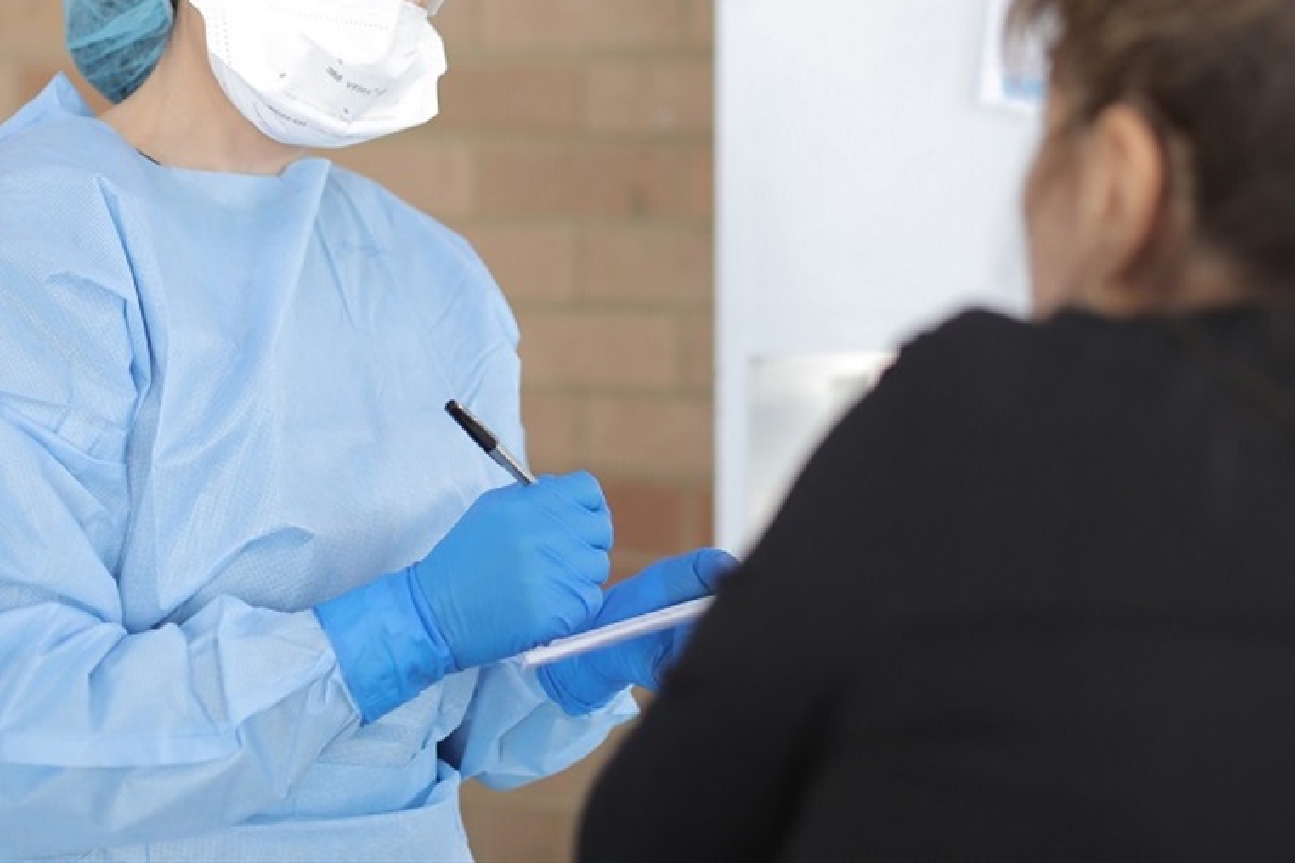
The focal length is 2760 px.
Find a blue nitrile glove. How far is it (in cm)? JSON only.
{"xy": [475, 593], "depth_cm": 125.8}
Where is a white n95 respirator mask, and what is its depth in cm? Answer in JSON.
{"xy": [315, 51], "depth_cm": 138.1}
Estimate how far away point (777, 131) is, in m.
1.519
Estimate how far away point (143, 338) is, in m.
1.301
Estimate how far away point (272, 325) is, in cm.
135.2
